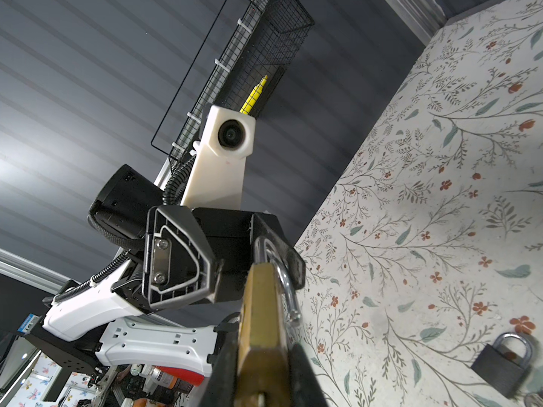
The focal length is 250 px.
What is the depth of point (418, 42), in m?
0.647
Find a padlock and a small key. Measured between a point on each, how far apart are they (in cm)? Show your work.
Padlock: pixel (505, 374), depth: about 22.3 cm
Small key: pixel (537, 402), depth: about 20.7 cm
Offset across the image: about 1.7 cm
Depth offset = 22.3 - 20.7 = 1.6 cm
Straight-line distance = sqrt(offset across the image^2 + depth offset^2) = sqrt(1.7^2 + 1.6^2) = 2.3 cm
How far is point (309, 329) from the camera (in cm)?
48.4
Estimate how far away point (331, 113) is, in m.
0.662
